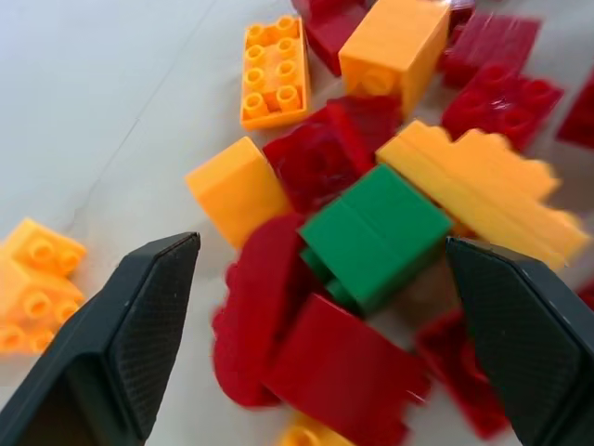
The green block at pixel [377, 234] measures 3.6 centimeters across.
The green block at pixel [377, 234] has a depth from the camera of 10.8 centimeters.
